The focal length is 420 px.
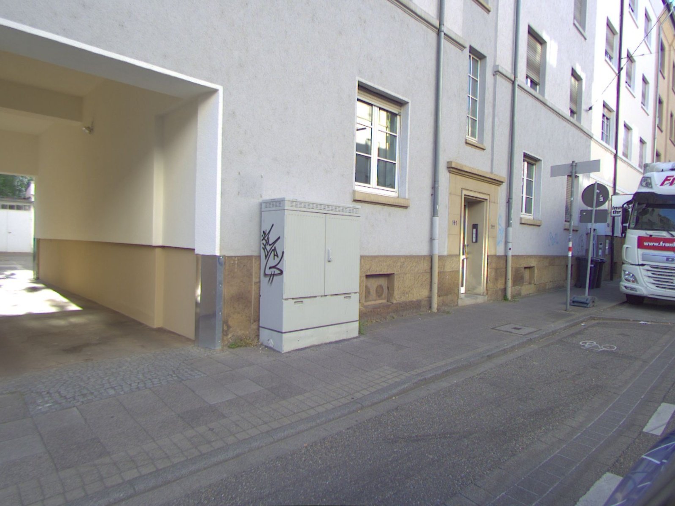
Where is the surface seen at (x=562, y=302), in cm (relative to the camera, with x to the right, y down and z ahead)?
(557, 117, 1068)

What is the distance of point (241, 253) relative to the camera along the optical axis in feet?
17.3

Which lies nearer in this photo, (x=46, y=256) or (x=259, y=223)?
(x=259, y=223)

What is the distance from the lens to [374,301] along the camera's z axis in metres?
7.41

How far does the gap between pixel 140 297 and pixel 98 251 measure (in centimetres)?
236

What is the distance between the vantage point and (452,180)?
29.1ft

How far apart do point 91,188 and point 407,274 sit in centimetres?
649

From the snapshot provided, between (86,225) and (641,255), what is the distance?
13.2 metres

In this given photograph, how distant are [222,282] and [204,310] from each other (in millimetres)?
424

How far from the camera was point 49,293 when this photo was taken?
9038 millimetres

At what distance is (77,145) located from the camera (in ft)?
29.5

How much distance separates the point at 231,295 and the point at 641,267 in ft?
35.2

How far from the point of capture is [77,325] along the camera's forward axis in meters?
6.01

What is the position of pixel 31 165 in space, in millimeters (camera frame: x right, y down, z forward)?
(-9012, -2495, 11915)

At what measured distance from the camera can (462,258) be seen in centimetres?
932

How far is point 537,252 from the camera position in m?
12.4

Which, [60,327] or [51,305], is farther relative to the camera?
[51,305]

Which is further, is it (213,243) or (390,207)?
(390,207)

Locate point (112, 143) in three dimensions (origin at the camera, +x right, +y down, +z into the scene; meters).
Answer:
(-4.08, -1.91, 7.39)

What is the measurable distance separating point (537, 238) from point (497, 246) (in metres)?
2.69

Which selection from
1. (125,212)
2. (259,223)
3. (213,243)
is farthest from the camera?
(125,212)

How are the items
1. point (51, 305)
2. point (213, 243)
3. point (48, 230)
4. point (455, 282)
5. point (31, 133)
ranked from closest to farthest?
point (213, 243), point (51, 305), point (455, 282), point (48, 230), point (31, 133)

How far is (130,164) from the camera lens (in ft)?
22.1
